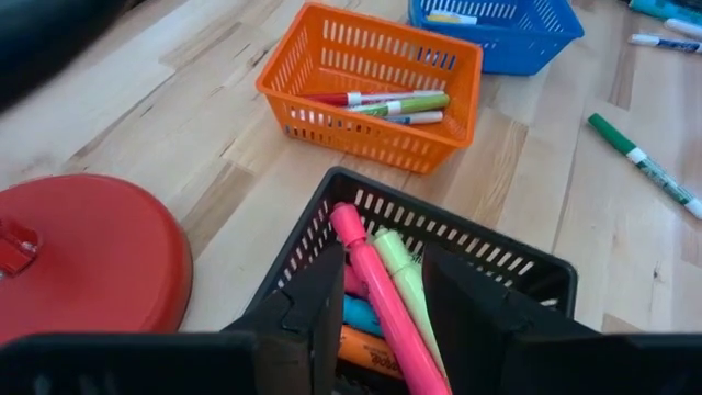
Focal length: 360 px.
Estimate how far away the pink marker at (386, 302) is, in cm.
20.4
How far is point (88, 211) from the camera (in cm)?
21.6
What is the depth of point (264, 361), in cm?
3.8
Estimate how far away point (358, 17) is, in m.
0.294
